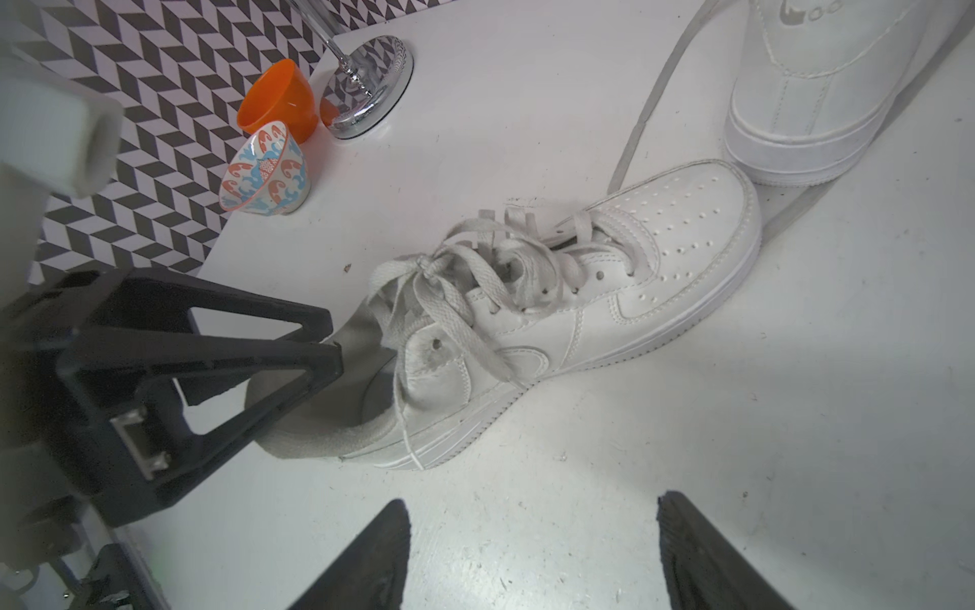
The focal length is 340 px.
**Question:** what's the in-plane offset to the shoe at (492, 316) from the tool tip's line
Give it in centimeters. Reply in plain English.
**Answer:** Relative to where the gripper currently aims, the shoe at (492, 316) lies 1.2 centimeters to the left and 1.3 centimeters up.

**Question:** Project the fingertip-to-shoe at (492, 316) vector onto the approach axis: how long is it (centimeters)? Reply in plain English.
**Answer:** Along where the gripper points, the separation between its tips and the shoe at (492, 316) is 8.8 centimeters.

